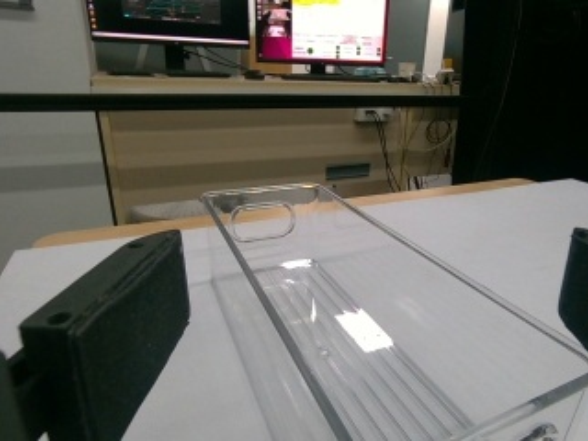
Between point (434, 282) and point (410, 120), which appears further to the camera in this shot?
point (410, 120)

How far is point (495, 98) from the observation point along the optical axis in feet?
4.73

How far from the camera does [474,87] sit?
1452 mm

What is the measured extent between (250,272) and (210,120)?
4.359 ft

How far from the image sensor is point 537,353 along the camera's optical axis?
0.15m

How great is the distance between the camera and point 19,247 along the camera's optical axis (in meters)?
1.34

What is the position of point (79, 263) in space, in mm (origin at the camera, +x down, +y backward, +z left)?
(39, -375, 191)

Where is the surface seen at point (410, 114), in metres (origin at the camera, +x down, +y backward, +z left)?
(-0.464, -1.709, -0.514)

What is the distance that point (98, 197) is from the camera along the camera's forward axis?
1366 mm

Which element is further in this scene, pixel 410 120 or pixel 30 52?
pixel 410 120

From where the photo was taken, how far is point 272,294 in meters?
0.32

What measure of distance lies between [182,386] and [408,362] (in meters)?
0.13

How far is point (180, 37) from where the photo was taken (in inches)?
65.48

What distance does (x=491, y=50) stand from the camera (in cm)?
140.8

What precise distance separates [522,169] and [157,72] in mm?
1497

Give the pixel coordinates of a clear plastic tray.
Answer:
[381, 313]

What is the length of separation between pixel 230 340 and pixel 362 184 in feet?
5.16

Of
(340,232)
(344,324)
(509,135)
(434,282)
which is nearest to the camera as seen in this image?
(434,282)
